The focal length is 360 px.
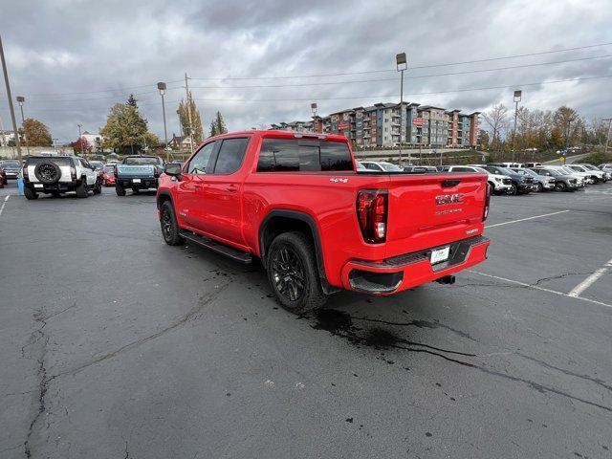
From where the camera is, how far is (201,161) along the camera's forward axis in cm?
553

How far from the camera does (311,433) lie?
2.15 meters

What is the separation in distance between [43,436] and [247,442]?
47.9 inches

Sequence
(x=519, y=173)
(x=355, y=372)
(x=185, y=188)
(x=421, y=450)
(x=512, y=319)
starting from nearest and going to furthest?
(x=421, y=450), (x=355, y=372), (x=512, y=319), (x=185, y=188), (x=519, y=173)

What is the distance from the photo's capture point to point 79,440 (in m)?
2.10

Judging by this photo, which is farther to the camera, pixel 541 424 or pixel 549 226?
pixel 549 226

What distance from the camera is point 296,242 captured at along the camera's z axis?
3.54m

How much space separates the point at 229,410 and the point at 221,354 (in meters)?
0.71

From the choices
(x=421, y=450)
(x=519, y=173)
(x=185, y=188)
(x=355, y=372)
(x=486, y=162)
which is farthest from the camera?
(x=486, y=162)

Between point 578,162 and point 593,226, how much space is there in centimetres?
5577

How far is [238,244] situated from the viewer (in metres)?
4.61

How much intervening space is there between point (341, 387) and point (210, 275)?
297 cm

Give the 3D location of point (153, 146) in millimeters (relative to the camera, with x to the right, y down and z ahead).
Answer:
(-32972, -17882, 76875)

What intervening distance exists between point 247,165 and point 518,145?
73747 mm

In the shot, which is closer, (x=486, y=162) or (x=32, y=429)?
(x=32, y=429)

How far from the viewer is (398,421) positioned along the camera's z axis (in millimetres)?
2258

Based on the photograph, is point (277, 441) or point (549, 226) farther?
point (549, 226)

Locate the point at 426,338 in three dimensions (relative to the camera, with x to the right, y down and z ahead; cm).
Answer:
(110, 101, 327)

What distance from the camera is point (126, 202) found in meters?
14.4

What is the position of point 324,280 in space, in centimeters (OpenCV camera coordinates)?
(18, 48, 335)

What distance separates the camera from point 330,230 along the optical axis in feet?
10.2

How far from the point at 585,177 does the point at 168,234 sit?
3154 cm

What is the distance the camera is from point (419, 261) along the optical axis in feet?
10.0
